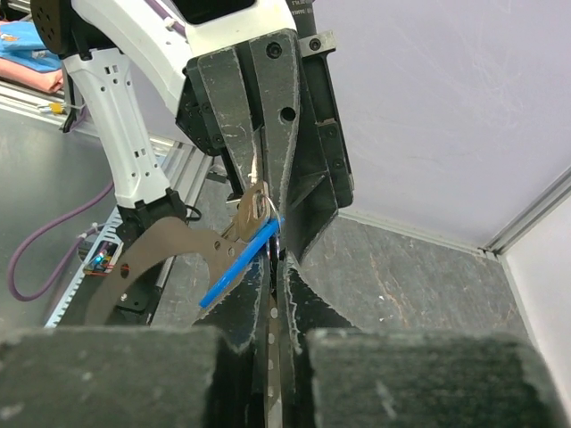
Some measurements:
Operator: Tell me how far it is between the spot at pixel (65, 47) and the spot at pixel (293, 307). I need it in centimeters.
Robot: 46.2 cm
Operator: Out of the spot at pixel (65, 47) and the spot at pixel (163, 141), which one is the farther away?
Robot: the spot at pixel (163, 141)
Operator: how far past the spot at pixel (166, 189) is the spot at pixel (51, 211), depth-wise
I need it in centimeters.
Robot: 10.8 cm
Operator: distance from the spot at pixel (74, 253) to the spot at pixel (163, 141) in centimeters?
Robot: 33.6 cm
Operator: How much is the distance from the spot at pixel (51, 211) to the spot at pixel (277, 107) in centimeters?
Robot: 59.8 cm
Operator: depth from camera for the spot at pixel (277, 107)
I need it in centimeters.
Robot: 18.3 cm
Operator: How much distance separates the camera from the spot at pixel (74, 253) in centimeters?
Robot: 59.7 cm
